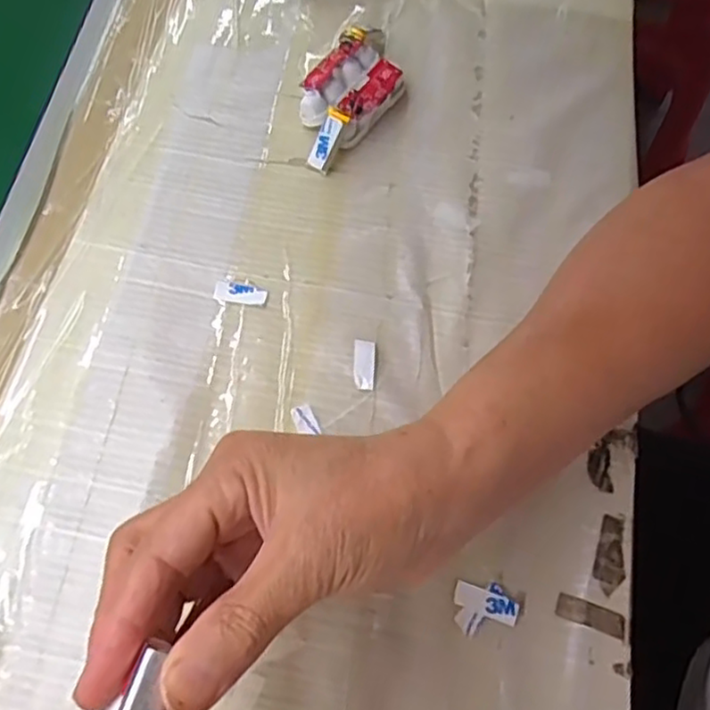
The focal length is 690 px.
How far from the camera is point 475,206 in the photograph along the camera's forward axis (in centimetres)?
37.7

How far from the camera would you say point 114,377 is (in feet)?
1.11

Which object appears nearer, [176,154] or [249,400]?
[249,400]

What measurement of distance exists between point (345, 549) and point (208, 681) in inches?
2.15

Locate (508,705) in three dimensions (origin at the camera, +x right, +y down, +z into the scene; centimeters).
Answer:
(6.3, 14.3, 29.0)

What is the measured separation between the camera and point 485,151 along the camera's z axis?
39.1 centimetres

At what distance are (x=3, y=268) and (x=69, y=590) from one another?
0.554 feet

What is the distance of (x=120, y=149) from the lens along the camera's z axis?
0.39m

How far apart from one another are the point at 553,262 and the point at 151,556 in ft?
0.81

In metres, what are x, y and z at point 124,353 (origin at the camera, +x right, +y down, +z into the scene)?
(-0.115, -0.001, 0.343)

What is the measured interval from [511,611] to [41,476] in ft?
0.72

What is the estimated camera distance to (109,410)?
332mm

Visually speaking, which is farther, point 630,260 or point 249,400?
point 249,400

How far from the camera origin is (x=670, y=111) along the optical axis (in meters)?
1.18

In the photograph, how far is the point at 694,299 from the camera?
294mm

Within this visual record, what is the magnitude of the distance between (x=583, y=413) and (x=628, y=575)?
8.4cm

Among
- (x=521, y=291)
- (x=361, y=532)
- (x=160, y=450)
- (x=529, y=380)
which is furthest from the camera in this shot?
(x=521, y=291)

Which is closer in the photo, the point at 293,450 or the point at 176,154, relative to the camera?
the point at 293,450

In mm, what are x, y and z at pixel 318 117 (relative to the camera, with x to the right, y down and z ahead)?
(-20, -134, 385)

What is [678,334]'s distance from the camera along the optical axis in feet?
0.96

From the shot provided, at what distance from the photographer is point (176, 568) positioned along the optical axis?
227 millimetres

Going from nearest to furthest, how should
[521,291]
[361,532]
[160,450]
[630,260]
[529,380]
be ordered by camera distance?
[361,532] → [529,380] → [630,260] → [160,450] → [521,291]

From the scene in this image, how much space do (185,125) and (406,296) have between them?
0.544ft
